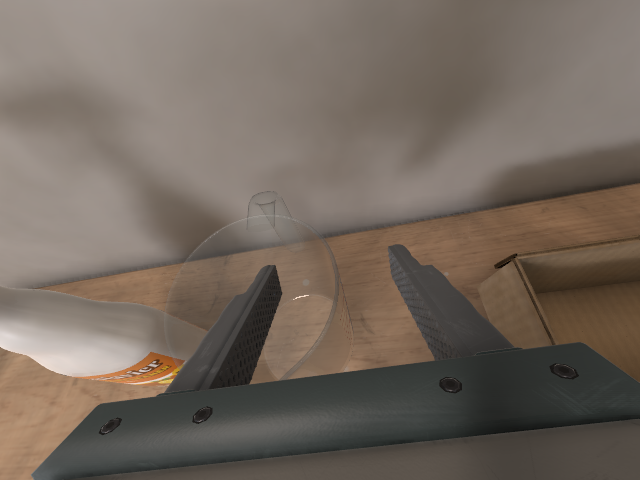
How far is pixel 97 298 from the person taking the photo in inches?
15.88

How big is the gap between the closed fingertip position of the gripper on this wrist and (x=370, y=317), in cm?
12.1

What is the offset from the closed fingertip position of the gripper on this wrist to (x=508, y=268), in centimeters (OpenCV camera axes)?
(13.0, -0.1, 0.5)

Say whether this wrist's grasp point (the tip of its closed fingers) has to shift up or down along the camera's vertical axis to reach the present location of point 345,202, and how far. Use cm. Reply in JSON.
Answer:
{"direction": "up", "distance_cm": 6.3}

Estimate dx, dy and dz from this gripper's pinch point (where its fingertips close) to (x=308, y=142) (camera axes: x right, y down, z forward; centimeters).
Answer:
(-2.0, -10.6, 3.8)

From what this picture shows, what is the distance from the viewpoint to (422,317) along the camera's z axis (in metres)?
0.13

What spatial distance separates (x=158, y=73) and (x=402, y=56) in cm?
16.3

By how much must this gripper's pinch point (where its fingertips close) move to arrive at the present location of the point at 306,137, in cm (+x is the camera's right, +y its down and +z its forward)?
(-2.1, -10.8, 3.4)

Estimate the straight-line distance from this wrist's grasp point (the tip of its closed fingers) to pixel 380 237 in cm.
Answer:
15.8

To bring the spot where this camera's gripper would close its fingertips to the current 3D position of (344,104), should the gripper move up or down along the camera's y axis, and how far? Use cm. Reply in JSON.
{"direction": "up", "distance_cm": 12.5}

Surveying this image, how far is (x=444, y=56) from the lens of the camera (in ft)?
0.63

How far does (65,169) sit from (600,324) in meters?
0.49

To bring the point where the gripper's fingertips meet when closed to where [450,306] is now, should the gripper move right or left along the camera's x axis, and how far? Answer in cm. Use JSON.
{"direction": "right", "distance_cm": 4.1}

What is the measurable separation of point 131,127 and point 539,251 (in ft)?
1.06

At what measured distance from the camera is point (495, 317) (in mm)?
225

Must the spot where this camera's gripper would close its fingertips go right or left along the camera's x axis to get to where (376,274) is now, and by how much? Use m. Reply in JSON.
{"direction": "right", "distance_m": 0.054}

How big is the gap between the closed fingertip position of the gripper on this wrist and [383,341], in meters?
0.12

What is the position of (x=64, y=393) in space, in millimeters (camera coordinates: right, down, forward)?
(-303, 182, 339)

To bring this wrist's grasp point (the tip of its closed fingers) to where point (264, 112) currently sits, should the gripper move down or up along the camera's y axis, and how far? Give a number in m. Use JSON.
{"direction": "up", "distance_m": 0.120}

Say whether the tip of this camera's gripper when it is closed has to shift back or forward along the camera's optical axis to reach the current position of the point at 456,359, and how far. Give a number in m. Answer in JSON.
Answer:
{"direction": "back", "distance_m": 0.136}
